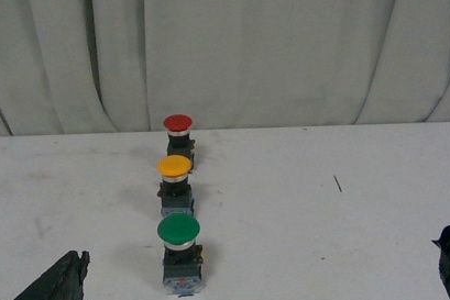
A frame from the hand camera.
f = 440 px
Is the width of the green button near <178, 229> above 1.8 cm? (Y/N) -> Y
